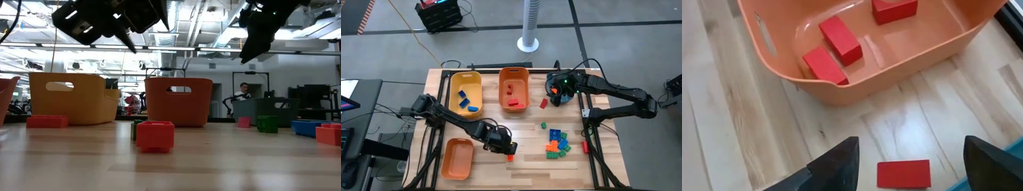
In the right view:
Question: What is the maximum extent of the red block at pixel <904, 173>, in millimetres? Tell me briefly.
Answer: It's 64 mm long.

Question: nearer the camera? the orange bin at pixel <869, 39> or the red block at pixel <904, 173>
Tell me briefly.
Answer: It's the red block.

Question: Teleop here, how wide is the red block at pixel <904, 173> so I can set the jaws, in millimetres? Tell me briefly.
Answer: Around 32 mm across.

